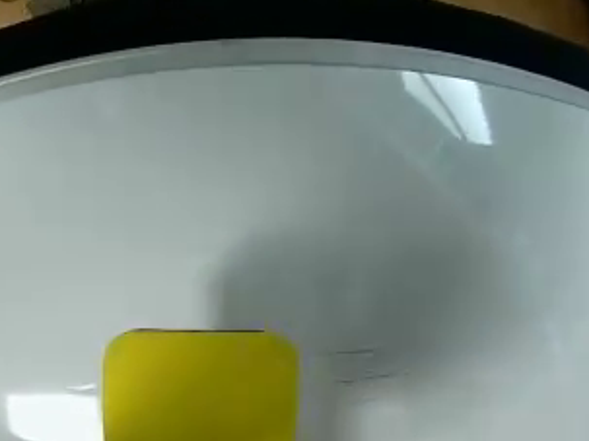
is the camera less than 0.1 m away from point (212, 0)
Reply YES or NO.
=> NO
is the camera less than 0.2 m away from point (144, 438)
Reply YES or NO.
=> YES
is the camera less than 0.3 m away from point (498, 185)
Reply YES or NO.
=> YES
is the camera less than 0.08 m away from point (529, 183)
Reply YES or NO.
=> NO
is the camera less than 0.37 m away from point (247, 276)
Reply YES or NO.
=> YES
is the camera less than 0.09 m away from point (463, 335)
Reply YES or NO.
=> NO
